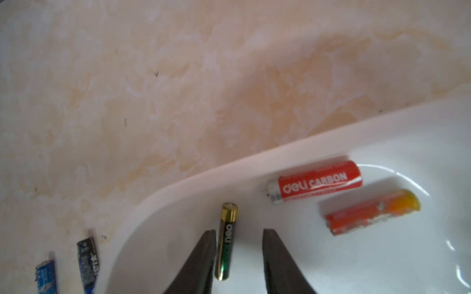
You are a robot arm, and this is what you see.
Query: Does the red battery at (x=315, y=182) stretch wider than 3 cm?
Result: nope
